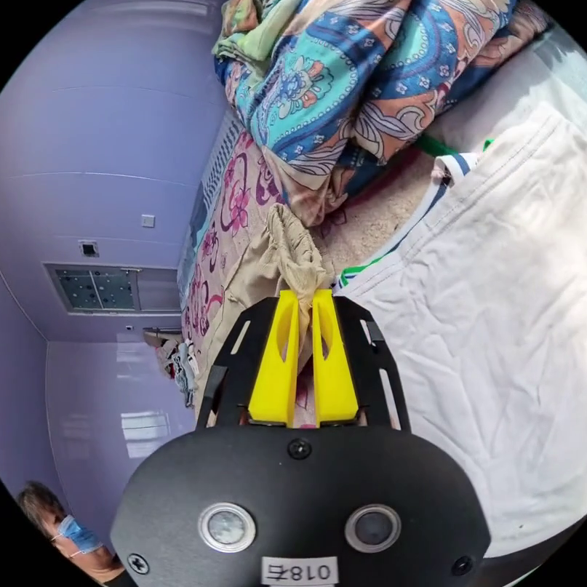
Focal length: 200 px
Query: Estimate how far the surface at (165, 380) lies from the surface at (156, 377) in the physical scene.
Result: ~15.6 cm
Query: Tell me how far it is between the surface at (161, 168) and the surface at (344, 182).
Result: ~145.5 cm
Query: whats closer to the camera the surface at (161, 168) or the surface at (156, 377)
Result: the surface at (161, 168)
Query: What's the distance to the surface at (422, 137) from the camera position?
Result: ~15.0 cm
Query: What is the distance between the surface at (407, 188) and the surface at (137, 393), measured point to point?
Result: ~370.3 cm
